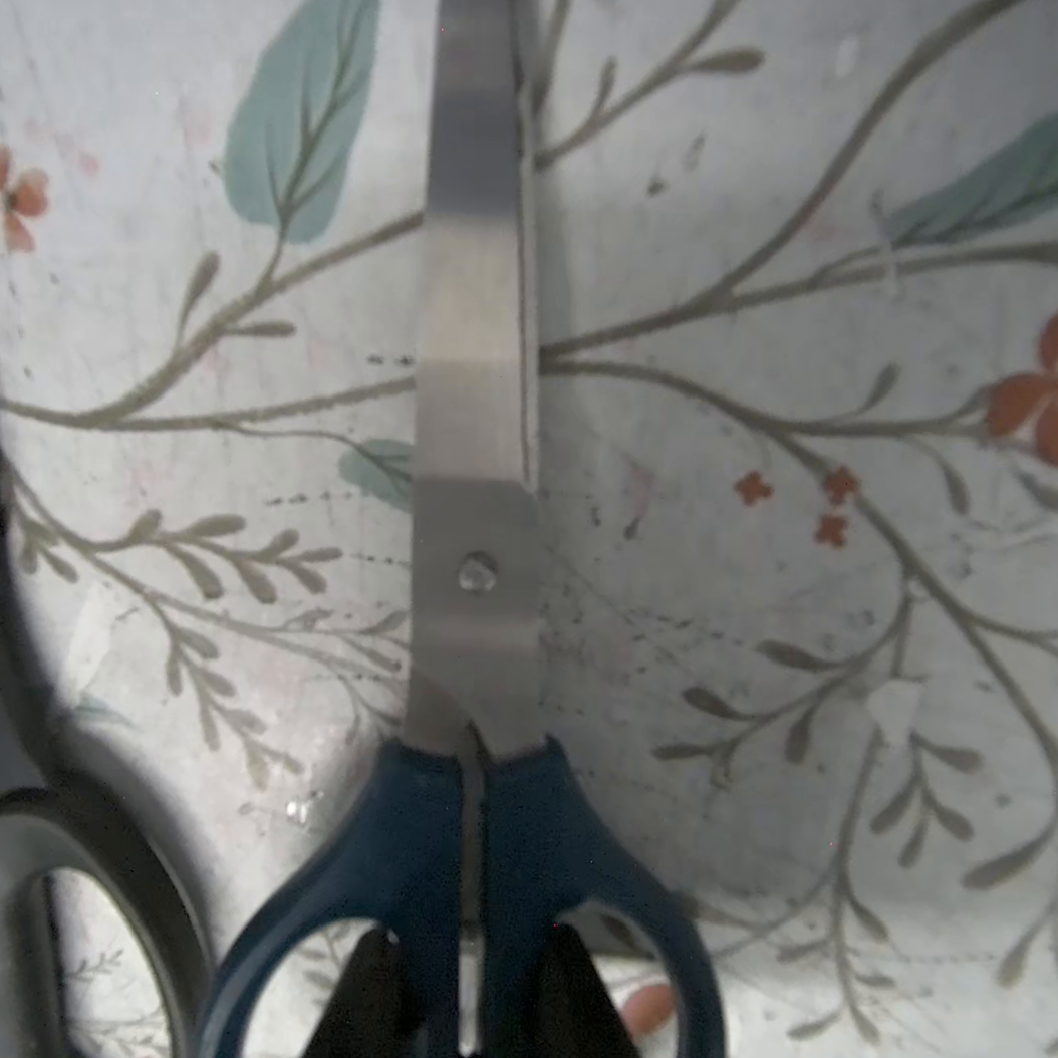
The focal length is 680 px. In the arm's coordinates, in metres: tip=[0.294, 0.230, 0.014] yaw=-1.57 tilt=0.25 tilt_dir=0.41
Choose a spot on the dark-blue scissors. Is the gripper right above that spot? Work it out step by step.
Dark-blue scissors: at (381, 875)
Going straight down, the gripper lands at: (514, 969)
Gap right in the image ≈ -0.016 m
Gap up in the image ≈ 0.020 m
Image right, in the arm's axes = (cos(yaw), sin(yaw)) = (cos(-1.57), sin(-1.57)) = (0.001, -1.000)
Image up, in the arm's axes = (-sin(yaw), cos(yaw)) = (1.000, 0.001)
Move = gap right · image right + gap up · image up = -0.016 · (0.001, -1.000) + 0.020 · (1.000, 0.001) = (0.020, 0.016) m
Goal = tip + move = (0.294, 0.230) + (0.020, 0.016) = (0.314, 0.246) m
Distance to move = √(0.020² + 0.016²) = 0.026 m
Lined up (within 0.02 m)? 0.026 ≥ 0.02, so no
